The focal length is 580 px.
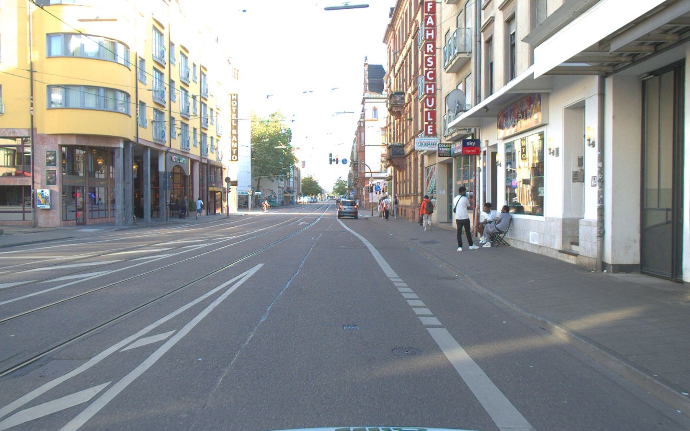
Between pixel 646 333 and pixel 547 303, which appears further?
pixel 547 303

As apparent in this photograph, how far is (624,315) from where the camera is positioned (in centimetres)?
735

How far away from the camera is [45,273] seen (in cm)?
1264

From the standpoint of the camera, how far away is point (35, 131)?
3247 centimetres

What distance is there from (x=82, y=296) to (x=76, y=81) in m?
26.5

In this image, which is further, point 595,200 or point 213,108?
point 213,108

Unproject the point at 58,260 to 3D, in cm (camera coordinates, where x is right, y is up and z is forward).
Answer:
(-787, -124, 1565)

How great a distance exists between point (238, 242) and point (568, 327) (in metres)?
15.3

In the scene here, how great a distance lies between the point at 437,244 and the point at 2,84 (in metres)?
27.0

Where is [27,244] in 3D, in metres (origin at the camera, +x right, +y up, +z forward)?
(-12.78, -1.22, 22.92)

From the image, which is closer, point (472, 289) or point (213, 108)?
point (472, 289)

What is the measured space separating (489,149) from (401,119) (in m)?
27.3

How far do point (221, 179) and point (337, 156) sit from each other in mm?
12657

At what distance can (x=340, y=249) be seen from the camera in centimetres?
1863

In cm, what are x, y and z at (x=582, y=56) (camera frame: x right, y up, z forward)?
(409, 261, 1024)

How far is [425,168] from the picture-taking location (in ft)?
115

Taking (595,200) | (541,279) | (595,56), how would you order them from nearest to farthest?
(595,56)
(541,279)
(595,200)

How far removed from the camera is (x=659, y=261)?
35.9 ft

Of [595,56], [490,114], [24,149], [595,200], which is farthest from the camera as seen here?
[24,149]

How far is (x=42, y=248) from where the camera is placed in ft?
67.6

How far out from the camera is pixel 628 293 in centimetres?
886

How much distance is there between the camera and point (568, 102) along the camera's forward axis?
43.5 ft

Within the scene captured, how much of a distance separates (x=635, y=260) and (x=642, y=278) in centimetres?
115
